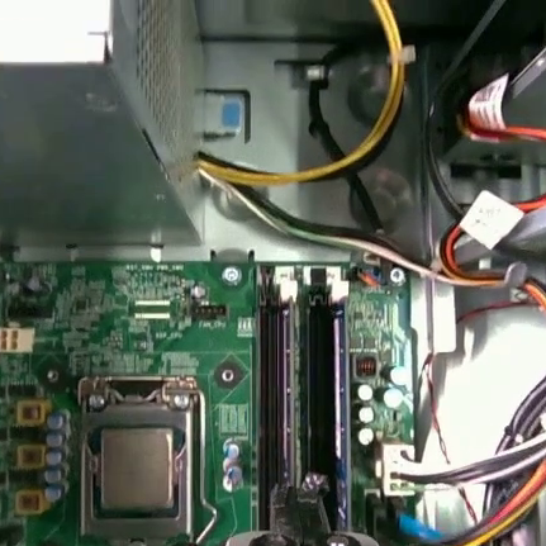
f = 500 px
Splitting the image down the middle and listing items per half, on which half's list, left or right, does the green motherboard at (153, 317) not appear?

Right

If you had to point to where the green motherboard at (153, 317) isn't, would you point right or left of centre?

Right

